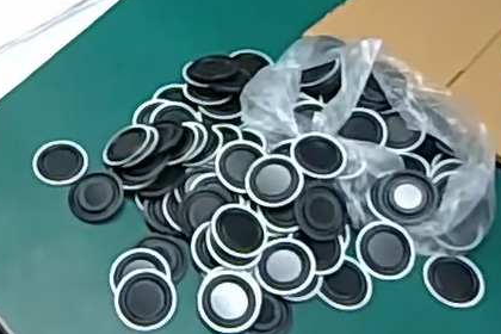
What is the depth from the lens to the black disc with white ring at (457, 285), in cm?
52.1
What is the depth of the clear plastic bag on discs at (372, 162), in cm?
55.9
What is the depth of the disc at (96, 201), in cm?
54.8
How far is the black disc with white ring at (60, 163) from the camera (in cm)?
57.2
